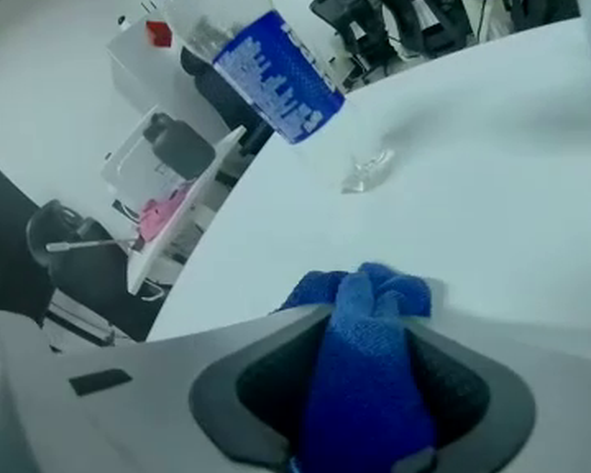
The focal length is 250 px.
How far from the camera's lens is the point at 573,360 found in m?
0.05

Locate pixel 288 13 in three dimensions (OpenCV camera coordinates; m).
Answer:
(-0.223, -2.119, 1.888)

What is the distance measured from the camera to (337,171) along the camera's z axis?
0.18 metres

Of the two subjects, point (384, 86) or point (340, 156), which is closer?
point (340, 156)

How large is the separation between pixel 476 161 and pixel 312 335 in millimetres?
138

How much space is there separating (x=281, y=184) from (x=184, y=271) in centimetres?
23.0

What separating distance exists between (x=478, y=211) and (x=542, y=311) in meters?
0.06

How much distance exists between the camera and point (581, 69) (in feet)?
0.23

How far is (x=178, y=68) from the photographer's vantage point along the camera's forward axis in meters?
1.20

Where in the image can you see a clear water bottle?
(238, 45)

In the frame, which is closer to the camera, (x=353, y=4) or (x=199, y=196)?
(x=199, y=196)

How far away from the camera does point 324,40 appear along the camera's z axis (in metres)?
2.18

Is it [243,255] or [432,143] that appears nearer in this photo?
[432,143]

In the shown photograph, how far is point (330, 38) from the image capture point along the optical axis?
2.20 m

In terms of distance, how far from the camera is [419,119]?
0.608 ft

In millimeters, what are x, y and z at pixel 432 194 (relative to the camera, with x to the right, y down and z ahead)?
(86, -25, 140)

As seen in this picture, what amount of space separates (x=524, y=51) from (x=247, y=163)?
1397mm

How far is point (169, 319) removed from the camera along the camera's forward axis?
372 mm
